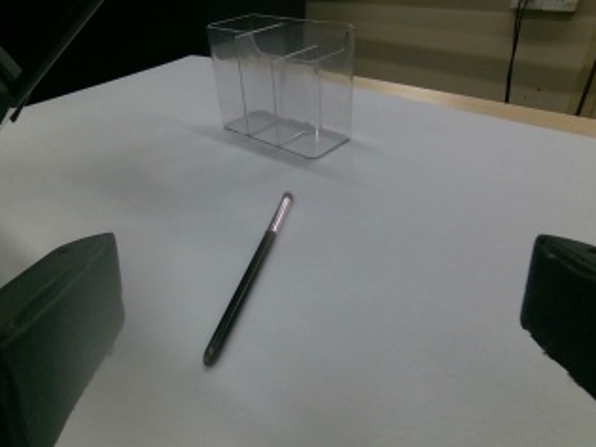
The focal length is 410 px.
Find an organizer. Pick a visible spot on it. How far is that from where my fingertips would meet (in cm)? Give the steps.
Where the fingertips would meet: at (315, 243), depth ≈ 11.2 cm
Organizer: at (265, 103), depth ≈ 36.4 cm
Ahead = object depth - fingertip depth = 36.4 - 11.2 = 25.2 cm
Right of the fingertips ≈ -2.4 cm
Down from the fingertips ≈ -10.9 cm
Straight-line distance = √(ahead² + right² + down²) = √(25.2² + (-2.4)² + (-10.9)²) = 27.6 cm
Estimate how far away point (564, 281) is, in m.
0.075
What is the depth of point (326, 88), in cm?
33.5
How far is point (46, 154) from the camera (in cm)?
40.8
